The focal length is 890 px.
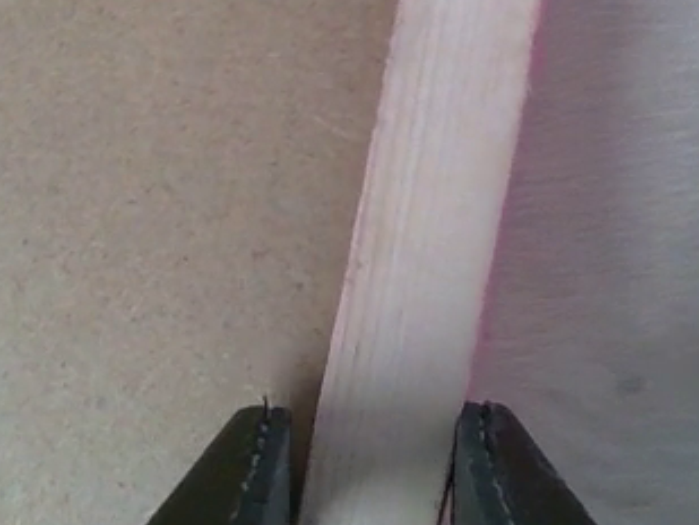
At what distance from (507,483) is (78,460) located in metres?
0.064

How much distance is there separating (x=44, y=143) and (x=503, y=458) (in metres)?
0.072

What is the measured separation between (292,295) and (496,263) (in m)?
0.025

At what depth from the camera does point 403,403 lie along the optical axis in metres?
0.092

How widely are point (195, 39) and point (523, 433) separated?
6.2 centimetres

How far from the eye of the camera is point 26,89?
116mm

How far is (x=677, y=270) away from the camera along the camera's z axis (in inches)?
4.00

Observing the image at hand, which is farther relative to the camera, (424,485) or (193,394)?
(193,394)

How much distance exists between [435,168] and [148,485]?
0.187 feet

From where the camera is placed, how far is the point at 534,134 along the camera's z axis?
10.3cm

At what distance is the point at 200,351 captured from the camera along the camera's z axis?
114mm

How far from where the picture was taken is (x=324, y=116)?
108mm

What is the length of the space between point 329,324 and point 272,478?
3.0 cm

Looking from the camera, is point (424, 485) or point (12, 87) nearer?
point (424, 485)

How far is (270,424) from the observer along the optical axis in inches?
3.58

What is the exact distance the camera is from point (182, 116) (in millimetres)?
112

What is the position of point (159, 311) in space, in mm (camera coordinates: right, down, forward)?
(-24, 6, 114)

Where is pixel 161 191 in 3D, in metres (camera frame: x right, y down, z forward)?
(-0.024, -0.009, 0.113)

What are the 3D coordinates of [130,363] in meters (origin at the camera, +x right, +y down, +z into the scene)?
(-0.028, 0.013, 0.116)

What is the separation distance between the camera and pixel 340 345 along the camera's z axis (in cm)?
9.3

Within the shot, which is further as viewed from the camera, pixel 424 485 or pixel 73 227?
pixel 73 227
